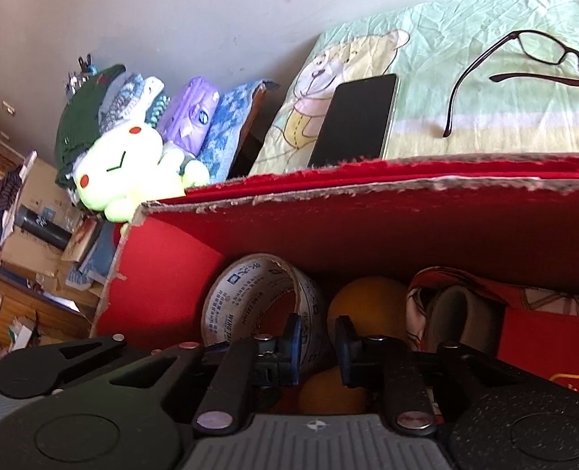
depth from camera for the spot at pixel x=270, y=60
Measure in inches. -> It's 21.4 inches away.
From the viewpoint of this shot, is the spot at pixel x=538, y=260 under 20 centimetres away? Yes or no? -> yes
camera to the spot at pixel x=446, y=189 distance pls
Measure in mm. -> Maybe 89 millimetres.
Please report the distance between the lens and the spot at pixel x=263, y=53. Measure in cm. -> That's 53.7 centimetres.
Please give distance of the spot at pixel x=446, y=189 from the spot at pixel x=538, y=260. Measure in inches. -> Somewhere around 2.2 inches.
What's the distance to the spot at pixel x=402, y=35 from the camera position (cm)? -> Its depth is about 33.3 centimetres.
